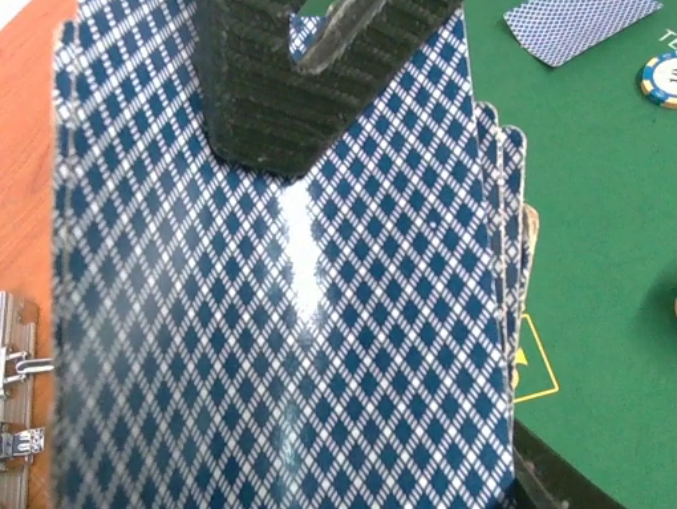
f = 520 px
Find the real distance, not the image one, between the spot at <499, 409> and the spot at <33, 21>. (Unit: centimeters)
62
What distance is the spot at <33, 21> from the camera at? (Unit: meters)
0.52
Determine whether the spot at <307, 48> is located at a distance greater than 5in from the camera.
no
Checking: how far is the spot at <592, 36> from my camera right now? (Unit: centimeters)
35
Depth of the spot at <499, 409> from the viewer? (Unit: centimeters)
6
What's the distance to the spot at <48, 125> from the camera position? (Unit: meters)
0.45
